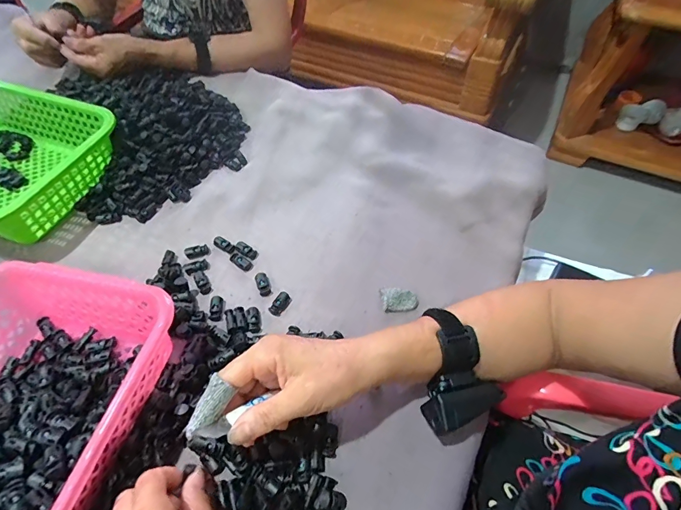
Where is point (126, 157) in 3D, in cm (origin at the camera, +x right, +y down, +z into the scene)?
(-30.1, -13.7, 54.1)

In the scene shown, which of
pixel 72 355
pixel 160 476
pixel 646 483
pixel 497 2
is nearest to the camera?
pixel 646 483

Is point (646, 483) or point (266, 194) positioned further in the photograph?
point (266, 194)

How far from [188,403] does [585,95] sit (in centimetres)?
141.0

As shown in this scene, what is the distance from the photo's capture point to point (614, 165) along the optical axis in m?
1.323

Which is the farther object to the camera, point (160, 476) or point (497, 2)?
point (497, 2)

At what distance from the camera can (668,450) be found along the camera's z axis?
224mm

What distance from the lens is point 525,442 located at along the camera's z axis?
446 mm

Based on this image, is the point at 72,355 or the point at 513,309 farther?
the point at 72,355

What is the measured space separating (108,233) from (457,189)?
469 mm

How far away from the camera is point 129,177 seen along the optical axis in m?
0.526

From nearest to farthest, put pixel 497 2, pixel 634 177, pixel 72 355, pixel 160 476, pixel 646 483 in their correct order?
pixel 646 483, pixel 160 476, pixel 72 355, pixel 497 2, pixel 634 177

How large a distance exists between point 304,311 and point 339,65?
126.4 cm

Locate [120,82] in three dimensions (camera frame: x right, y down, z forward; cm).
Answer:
(-36.4, -28.5, 63.5)

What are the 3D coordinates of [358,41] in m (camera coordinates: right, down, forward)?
(0.063, -0.729, 1.313)

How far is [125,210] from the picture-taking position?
1.717 ft

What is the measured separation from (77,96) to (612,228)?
1.627 m

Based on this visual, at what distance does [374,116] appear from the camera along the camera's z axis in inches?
24.98

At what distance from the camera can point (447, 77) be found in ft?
4.128

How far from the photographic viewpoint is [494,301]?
367 millimetres

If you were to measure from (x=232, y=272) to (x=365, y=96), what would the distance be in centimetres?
39.2

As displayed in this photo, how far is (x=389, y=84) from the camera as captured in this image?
4.529ft

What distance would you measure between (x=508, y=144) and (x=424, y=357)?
0.411 meters
